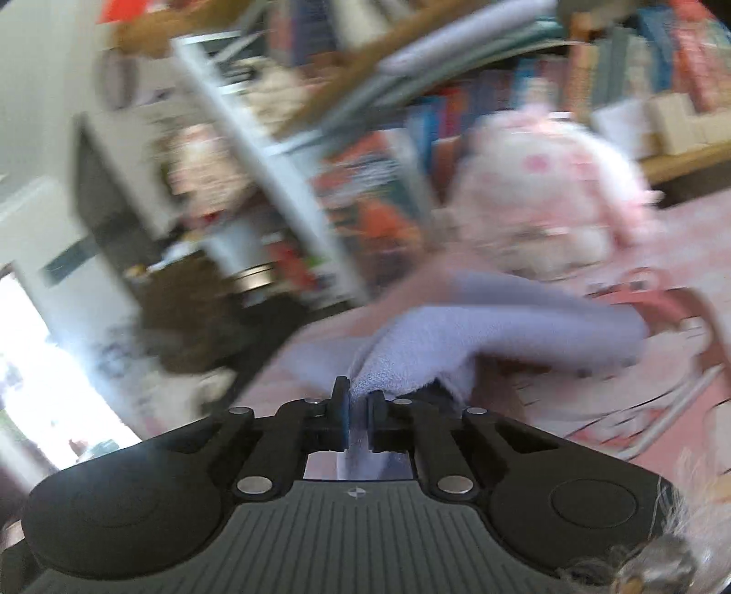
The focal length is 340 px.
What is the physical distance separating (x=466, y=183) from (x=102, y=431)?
2.763m

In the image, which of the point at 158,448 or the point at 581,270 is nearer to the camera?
the point at 158,448

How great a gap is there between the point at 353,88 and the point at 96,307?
2.566 meters

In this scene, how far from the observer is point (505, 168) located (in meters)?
0.296

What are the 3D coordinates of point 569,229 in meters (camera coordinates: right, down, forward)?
(0.213, -0.074, 0.282)

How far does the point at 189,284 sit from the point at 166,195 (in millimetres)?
689

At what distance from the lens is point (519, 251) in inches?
13.37

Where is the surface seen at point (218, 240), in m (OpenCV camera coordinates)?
(-0.369, -0.175, 0.869)

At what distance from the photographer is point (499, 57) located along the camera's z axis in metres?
0.301

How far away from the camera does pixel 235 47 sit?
413 mm

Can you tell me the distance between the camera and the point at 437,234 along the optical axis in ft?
1.383

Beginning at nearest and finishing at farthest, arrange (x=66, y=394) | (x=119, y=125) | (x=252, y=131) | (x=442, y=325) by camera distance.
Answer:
(x=442, y=325)
(x=252, y=131)
(x=119, y=125)
(x=66, y=394)

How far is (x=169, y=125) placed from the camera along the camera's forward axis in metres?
0.717

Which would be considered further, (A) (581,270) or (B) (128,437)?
(B) (128,437)

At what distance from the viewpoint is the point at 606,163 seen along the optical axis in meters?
0.236

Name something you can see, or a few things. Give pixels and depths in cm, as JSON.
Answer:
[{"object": "cloth", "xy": [479, 328], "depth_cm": 15.5}, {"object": "blurred bookshelf", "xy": [411, 114], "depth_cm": 44.3}]

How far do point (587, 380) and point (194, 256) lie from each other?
2.469ft

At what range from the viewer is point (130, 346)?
7.242ft
